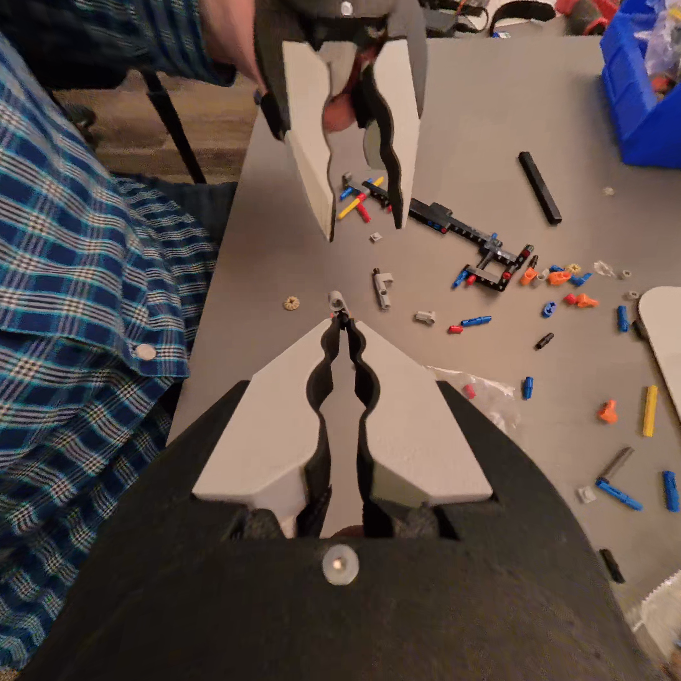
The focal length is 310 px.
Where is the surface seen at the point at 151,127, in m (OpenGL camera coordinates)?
(-0.945, 1.065, -1.602)

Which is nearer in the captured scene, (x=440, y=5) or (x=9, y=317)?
(x=9, y=317)

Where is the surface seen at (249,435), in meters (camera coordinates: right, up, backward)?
(-0.022, -0.024, -0.076)

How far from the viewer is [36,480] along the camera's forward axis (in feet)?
0.58

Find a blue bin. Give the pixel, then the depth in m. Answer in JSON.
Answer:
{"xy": [653, 102], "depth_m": 0.289}

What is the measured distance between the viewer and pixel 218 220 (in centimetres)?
34.2

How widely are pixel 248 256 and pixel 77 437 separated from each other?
0.19 meters

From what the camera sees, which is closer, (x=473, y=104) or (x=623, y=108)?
(x=623, y=108)

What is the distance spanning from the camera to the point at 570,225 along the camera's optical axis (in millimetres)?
295

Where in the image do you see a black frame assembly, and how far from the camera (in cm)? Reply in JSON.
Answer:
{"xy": [490, 266], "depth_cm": 27.7}

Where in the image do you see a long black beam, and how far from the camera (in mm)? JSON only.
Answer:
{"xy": [540, 188], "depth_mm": 306}

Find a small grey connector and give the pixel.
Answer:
(336, 301)

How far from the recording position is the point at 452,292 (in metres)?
0.27

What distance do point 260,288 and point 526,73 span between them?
463mm

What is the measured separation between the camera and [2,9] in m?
0.25

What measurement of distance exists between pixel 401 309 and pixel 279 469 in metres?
0.21

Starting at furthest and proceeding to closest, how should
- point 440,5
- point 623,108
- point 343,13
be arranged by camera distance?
point 440,5, point 623,108, point 343,13

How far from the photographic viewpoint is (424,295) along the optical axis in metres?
0.27

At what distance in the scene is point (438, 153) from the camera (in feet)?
1.15

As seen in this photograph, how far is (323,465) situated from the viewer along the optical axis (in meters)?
0.07

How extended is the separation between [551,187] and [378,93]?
0.761ft
